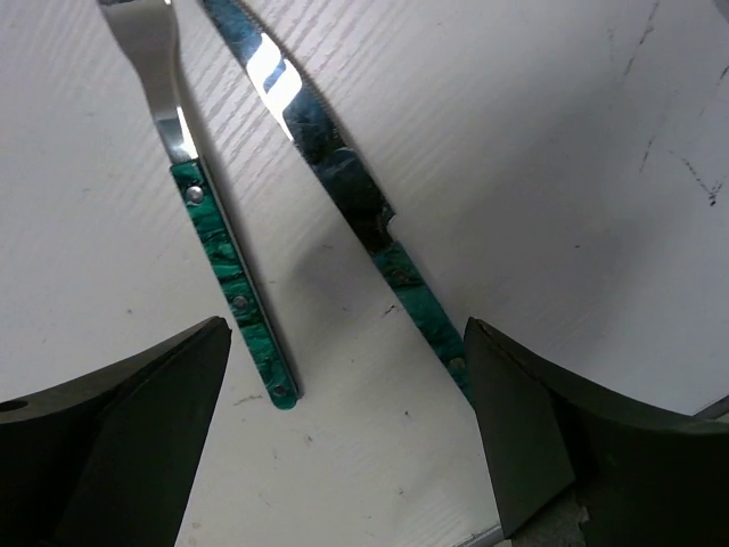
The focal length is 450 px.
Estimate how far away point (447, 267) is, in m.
0.176
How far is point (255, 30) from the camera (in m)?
0.146
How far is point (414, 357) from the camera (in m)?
0.195
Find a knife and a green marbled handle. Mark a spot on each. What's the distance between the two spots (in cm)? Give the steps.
Knife: at (289, 97), depth ≈ 15.4 cm
Green marbled handle: at (194, 185), depth ≈ 16.2 cm
Offset across the image ≈ 4.6 cm
Depth offset = 16.2 - 15.4 = 0.8 cm
Total distance = sqrt(offset across the image^2 + depth offset^2) = sqrt(4.6^2 + 0.8^2) = 4.7 cm
